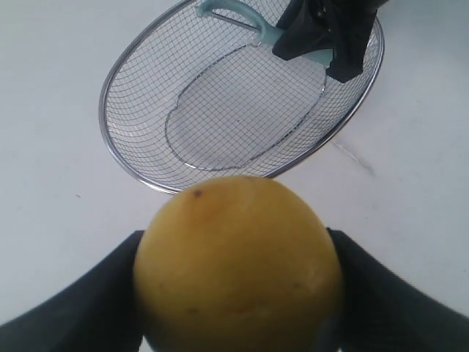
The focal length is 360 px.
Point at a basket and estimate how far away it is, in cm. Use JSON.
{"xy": [201, 104], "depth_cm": 40.1}
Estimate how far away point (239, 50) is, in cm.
42.1
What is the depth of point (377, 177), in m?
0.368
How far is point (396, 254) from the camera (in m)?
0.334
